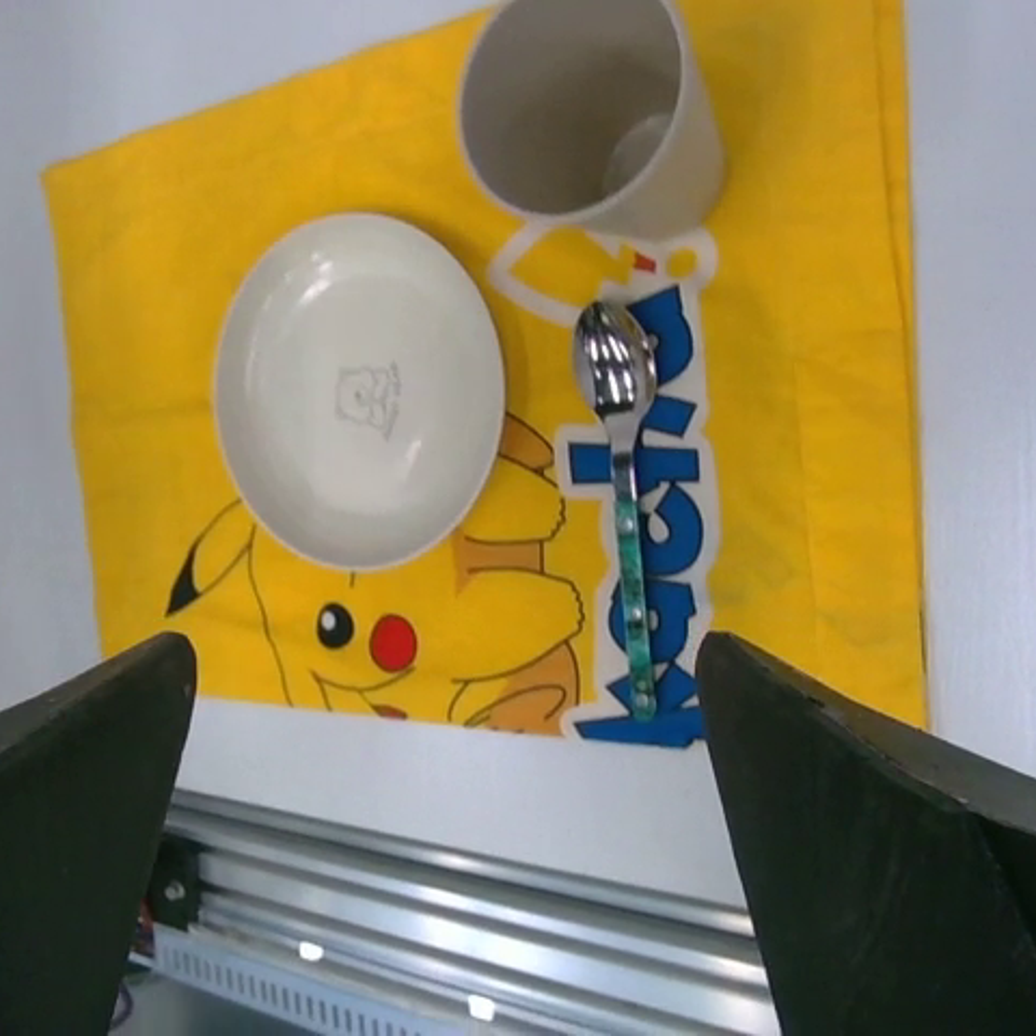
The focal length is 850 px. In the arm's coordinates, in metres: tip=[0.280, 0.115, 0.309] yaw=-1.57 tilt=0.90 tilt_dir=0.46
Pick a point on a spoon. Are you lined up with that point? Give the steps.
Spoon: pixel (616, 357)
Spot straight below the gripper: (743, 521)
Error right in the picture ≈ -0.058 m
Error up in the picture ≈ 0.077 m
Picture right, in the arm's axes = (cos(yaw), sin(yaw)) = (cos(-1.57), sin(-1.57)) = (0.001, -1.000)
Picture up, in the arm's axes = (-sin(yaw), cos(yaw)) = (1.000, 0.001)
Move = error right · picture right + error up · picture up = -0.058 · (0.001, -1.000) + 0.077 · (1.000, 0.001) = (0.077, 0.058) m
New position = tip + move = (0.280, 0.115) + (0.077, 0.058) = (0.357, 0.173) m
Distance to move = √(0.077² + 0.058²) = 0.096 m
Lined up (within 0.02 m)? 0.096 ≥ 0.02, so no
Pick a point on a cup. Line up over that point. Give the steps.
Cup: pixel (585, 113)
Spot straight below the gripper: (743, 521)
Error right in the picture ≈ -0.064 m
Error up in the picture ≈ 0.181 m
Picture right, in the arm's axes = (cos(yaw), sin(yaw)) = (cos(-1.57), sin(-1.57)) = (0.001, -1.000)
Picture up, in the arm's axes = (-sin(yaw), cos(yaw)) = (1.000, 0.001)
Move = error right · picture right + error up · picture up = -0.064 · (0.001, -1.000) + 0.181 · (1.000, 0.001) = (0.181, 0.064) m
New position = tip + move = (0.280, 0.115) + (0.181, 0.064) = (0.461, 0.179) m
Distance to move = √(0.181² + 0.064²) = 0.192 m
Lined up before moving (within 0.02 m)? 0.192 ≥ 0.02, so no
